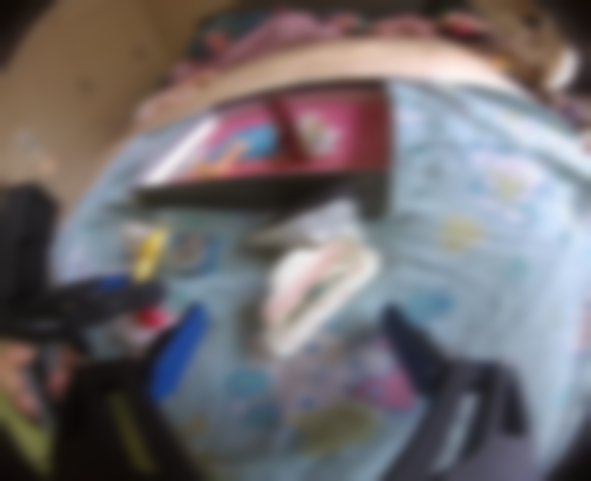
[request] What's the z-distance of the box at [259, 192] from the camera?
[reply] 16.4 centimetres
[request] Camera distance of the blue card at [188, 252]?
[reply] 16.5 centimetres
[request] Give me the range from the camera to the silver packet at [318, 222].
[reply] 13.5 centimetres
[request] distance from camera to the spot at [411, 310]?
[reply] 11.2 centimetres
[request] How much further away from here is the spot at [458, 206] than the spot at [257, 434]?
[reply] 3.5 centimetres
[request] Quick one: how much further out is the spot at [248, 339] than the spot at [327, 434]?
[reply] 4.8 centimetres
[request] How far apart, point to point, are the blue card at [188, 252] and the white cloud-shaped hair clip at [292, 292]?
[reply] 9.5 centimetres
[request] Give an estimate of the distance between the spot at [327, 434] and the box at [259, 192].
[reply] 16.3 centimetres
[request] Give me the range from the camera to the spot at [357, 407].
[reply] 9.1 centimetres
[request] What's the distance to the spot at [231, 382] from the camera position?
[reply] 11.8 centimetres
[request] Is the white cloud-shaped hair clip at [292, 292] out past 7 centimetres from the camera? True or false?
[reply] true
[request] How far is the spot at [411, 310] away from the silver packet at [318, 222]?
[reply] 7.6 centimetres
